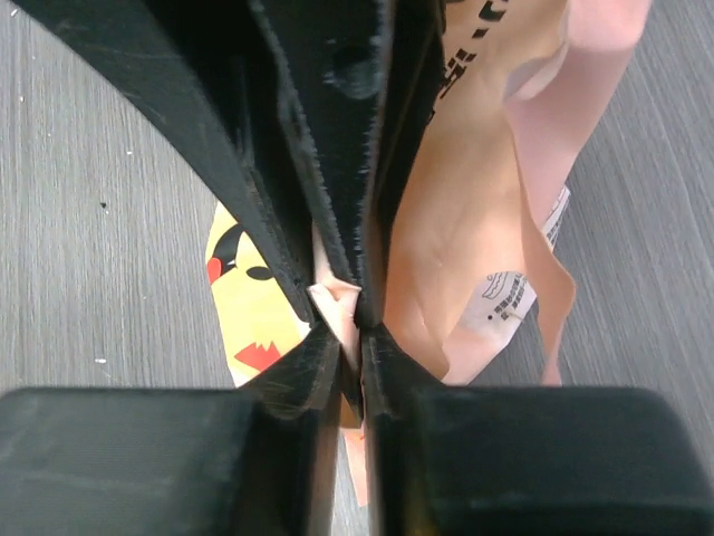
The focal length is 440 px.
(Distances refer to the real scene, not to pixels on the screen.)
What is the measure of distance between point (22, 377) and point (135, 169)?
174 millimetres

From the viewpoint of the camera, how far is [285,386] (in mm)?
82

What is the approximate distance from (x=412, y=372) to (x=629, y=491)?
0.203 feet

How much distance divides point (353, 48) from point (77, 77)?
15.81 inches

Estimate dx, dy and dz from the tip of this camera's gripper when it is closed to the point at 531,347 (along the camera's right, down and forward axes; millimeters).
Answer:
(109, 31, 118)

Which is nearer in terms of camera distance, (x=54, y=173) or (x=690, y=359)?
(x=690, y=359)

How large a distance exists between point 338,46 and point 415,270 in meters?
0.090

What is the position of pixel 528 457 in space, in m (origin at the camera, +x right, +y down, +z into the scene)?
(0.012, 0.014, 0.032)

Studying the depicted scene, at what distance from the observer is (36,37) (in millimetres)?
377

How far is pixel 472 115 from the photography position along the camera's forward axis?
123 millimetres

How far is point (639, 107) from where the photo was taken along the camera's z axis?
0.933ft

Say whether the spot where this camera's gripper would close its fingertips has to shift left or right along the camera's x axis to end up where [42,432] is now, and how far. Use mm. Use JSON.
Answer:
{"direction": "left", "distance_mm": 21}

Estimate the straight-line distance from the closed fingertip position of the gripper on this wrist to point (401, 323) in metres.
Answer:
0.017

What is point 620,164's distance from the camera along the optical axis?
28.0 cm

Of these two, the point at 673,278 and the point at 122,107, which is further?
the point at 122,107

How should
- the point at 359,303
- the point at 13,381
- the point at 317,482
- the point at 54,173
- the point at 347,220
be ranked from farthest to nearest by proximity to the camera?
the point at 54,173 → the point at 13,381 → the point at 359,303 → the point at 347,220 → the point at 317,482

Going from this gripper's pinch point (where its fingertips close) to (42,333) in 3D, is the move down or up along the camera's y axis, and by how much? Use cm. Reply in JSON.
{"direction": "down", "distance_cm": 3.1}

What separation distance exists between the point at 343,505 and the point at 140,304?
19.6 cm

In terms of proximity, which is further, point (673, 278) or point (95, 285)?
point (95, 285)

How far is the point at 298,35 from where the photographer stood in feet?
0.200

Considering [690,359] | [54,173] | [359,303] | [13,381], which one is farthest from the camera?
[54,173]

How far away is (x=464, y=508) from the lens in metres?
0.030

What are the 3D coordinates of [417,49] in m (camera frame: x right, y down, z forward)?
(0.010, -0.037, 0.074)

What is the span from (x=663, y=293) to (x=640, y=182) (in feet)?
0.233

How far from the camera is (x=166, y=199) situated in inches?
12.86

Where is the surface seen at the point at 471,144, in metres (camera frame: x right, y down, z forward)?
(0.033, -0.036, 0.127)

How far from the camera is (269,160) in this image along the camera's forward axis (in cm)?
8.7
